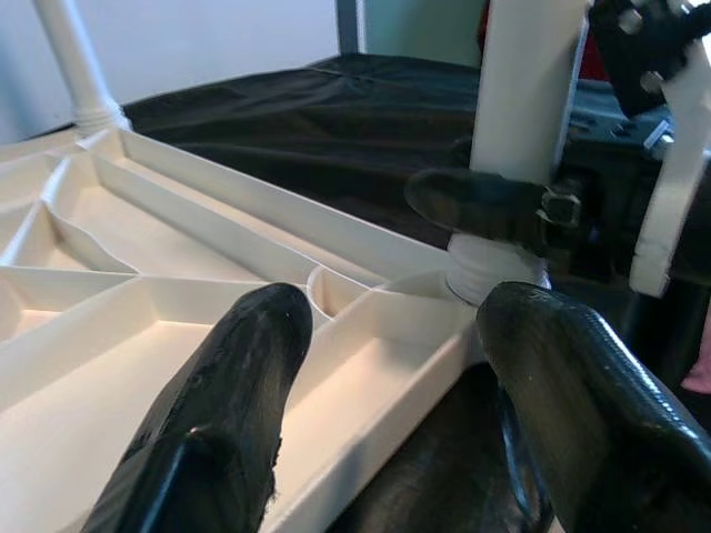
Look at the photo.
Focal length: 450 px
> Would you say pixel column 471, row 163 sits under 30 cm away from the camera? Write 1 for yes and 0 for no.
1
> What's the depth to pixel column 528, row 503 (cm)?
16.9 cm.
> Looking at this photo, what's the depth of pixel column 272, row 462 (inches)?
3.1 in.
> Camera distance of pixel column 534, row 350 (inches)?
3.1 in.
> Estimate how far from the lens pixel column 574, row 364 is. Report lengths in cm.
6.7 cm.
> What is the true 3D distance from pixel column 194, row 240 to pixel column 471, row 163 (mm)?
207 mm.
